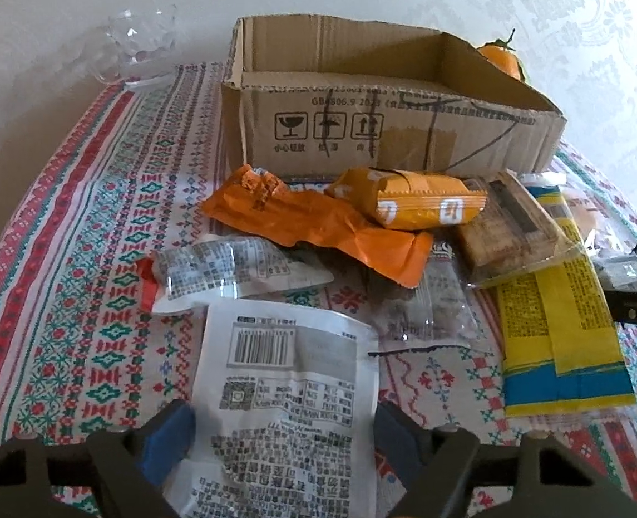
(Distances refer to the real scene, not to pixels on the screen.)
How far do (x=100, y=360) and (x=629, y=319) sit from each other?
0.268 meters

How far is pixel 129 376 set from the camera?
162 mm

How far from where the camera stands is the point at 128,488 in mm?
63

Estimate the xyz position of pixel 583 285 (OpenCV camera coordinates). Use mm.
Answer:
(145, 10, 193)

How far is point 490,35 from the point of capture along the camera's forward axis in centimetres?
50.3

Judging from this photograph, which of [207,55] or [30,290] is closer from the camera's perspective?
[30,290]

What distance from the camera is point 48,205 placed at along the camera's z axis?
25.4 cm

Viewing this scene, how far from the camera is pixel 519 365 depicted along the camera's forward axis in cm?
17.8

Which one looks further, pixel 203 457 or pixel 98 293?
pixel 98 293

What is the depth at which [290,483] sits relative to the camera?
128mm

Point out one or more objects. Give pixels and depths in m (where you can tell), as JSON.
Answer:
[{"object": "flattened orange wrapper", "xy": [317, 220], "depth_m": 0.214}, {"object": "grey-printed pouch", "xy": [228, 269], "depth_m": 0.197}, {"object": "orange packet", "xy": [406, 197], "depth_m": 0.206}, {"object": "glass vessel", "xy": [138, 45]}, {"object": "white packet", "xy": [289, 410], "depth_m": 0.148}]

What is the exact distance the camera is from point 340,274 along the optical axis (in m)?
0.218

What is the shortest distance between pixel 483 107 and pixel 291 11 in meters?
0.327

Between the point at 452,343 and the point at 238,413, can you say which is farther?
the point at 452,343

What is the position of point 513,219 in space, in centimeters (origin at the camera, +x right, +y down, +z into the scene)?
(11.2, -2.5, 22.0)

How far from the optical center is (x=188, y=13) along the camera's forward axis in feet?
1.432

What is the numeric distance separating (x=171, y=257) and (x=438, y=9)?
0.504 m

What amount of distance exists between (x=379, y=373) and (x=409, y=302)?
3.6 centimetres
